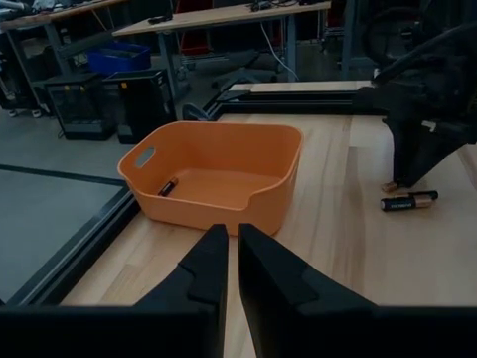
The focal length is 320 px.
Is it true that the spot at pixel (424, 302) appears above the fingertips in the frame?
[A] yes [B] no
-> [B]
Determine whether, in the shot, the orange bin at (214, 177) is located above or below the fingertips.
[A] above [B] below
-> [A]
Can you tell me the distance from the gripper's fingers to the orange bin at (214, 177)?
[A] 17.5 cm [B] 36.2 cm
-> [B]
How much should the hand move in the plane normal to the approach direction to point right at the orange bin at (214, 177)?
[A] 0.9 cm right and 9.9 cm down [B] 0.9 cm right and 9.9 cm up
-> [A]
